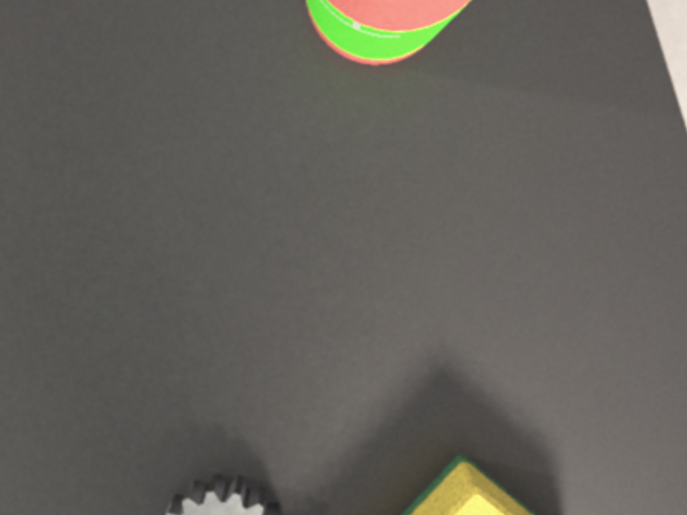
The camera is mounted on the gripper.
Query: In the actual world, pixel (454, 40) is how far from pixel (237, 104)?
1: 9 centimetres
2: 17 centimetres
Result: 1: 9 centimetres
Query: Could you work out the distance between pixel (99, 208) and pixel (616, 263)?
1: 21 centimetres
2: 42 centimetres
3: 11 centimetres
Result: 1: 21 centimetres
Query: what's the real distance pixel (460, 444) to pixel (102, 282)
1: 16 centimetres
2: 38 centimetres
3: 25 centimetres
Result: 1: 16 centimetres
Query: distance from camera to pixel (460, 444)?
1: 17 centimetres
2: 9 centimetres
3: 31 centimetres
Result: 3: 31 centimetres
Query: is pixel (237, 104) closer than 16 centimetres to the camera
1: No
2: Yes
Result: 1: No
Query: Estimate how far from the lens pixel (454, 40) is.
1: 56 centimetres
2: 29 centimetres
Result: 2: 29 centimetres
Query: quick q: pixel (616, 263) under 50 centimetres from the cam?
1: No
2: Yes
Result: 2: Yes
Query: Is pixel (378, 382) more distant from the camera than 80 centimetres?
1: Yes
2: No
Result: 2: No
